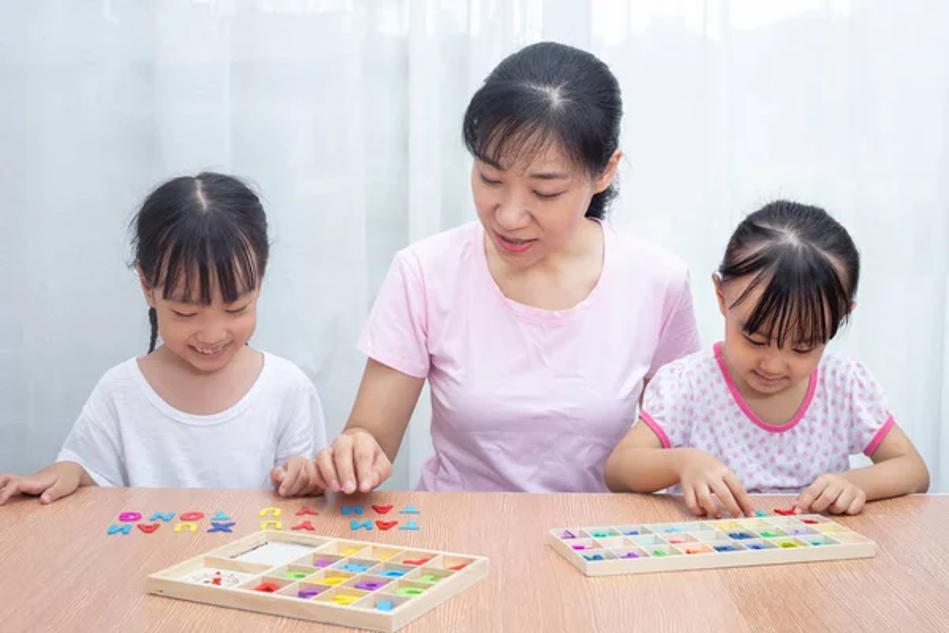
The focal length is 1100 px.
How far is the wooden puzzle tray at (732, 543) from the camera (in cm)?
102.3
